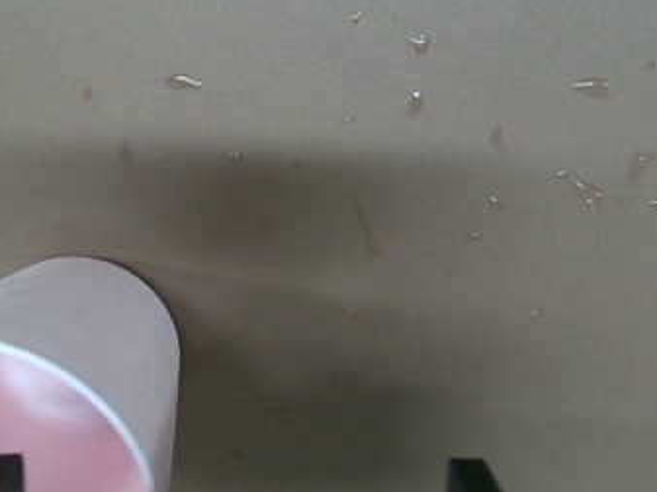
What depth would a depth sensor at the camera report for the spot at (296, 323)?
The spot at (296, 323) sits about 220 millimeters away.
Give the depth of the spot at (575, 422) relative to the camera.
The depth is 233 millimeters.
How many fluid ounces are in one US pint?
One US pint is 16 US fluid ounces.
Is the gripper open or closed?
The gripper looks open, with its two dark tips well apart at the bottom edge.
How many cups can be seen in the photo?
There is one cup.
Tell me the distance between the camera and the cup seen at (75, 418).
Looks like 222 millimeters.
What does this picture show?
A pale cup with a pink inside sits at the lower left of a brownish-grey surface dotted with drops of liquid, with two dark gripper tips at the bottom edge.
